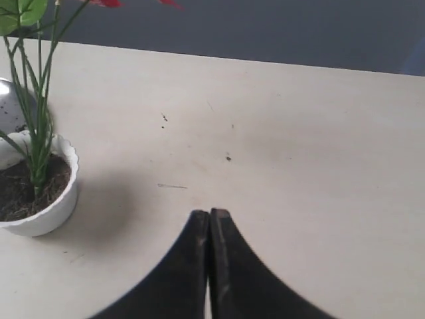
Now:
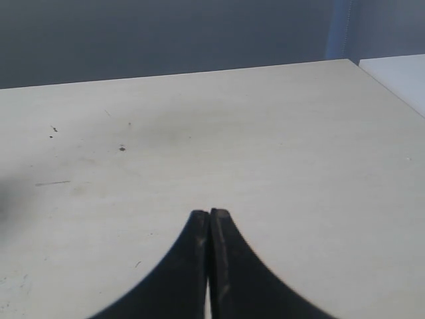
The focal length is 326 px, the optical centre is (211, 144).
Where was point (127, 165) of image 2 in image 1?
[235, 180]
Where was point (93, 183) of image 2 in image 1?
[207, 194]
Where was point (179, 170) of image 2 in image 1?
[281, 197]
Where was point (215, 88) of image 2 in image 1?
[314, 94]
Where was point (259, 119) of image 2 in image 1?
[357, 148]
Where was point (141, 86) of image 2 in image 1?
[240, 73]
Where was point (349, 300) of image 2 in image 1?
out of view
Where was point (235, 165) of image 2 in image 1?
[332, 204]
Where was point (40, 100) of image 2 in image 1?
[145, 73]
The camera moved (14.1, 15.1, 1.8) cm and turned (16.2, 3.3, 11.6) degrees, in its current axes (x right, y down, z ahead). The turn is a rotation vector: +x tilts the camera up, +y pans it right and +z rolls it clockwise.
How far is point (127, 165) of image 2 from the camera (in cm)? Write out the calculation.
Match in image 1: (235, 180)
Lens distortion: small
Corrected for the turn = (235, 180) rotated by (-16.2, -3.3, -11.6) degrees = (234, 274)
Parallax in y = 274 - 165 = 109 px
Pixels from centre = 274 - 144 = 130 px
Depth = (focal length * move down - pixels from centre * move ahead) / parallax = (326 * 15.1 - 130 * 1.8) / 109 = (4922.6 - 234) / 109 = 4688.6 / 109 = 43.0 cm
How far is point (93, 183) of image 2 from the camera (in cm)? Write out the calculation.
Match in image 1: (207, 194)
Lens distortion: small
Corrected for the turn = (207, 194) rotated by (-16.2, -3.3, -11.6) degrees = (208, 297)
Parallax in x = 208 - 93 = 115 px
Pixels from centre = 208 - 211 = -3 px
Depth = (focal length * move right - pixels from centre * move ahead) / parallax = (326 * 14.1 - (-3) * 1.8) / 115 = (4596.6 - (-5.4)) / 115 = 4602 / 115 = 40.0 cm
